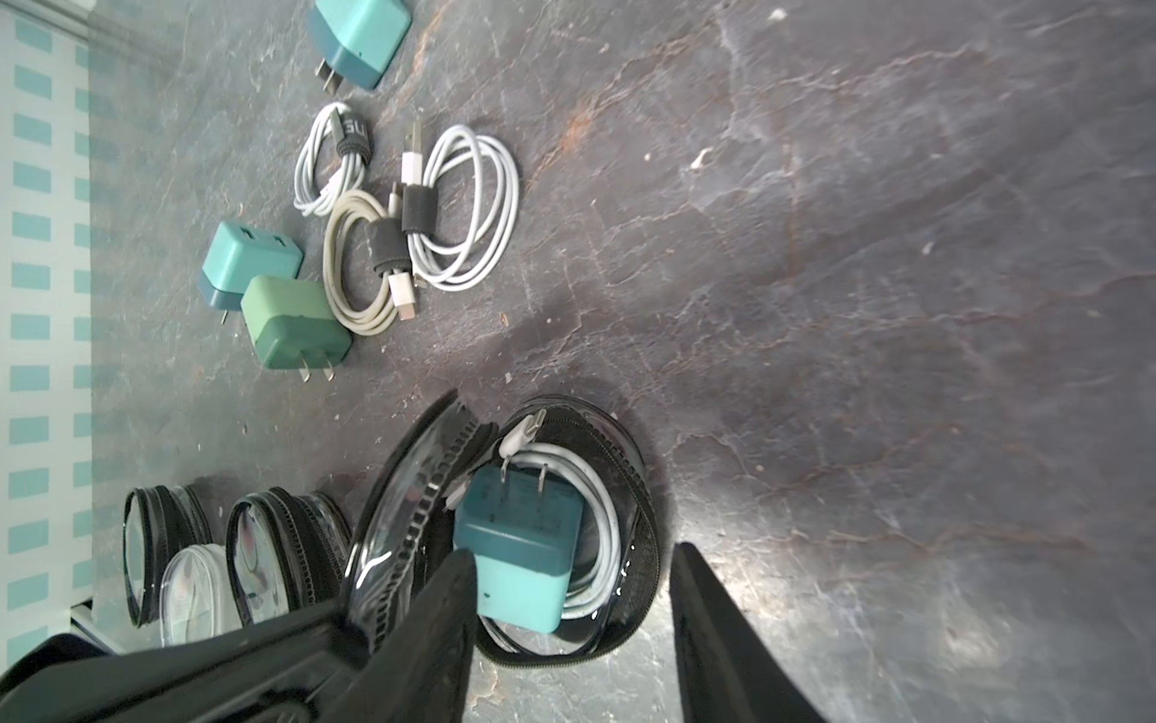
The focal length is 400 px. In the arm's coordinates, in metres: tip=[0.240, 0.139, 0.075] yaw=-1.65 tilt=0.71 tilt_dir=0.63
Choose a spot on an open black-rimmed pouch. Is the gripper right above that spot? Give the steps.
Open black-rimmed pouch: at (631, 500)
Where the gripper would land: (649, 511)
Gap right in the picture ≈ -0.006 m
Gap up in the picture ≈ 0.003 m
Picture right, in the arm's axes = (cos(yaw), sin(yaw)) = (cos(-1.65), sin(-1.65)) = (-0.079, -0.997)
Picture up, in the arm's axes = (-sin(yaw), cos(yaw)) = (0.997, -0.079)
Move = gap right × picture right + gap up × picture up = -0.006 × (-0.079, -0.997) + 0.003 × (0.997, -0.079) = (0.003, 0.006) m
Target = tip + move = (0.240, 0.139) + (0.003, 0.006) = (0.243, 0.145) m
Length of the move = √(0.003² + 0.006²) = 0.007 m
Lined up (within 0.02 m)? 0.007 < 0.02, so yes
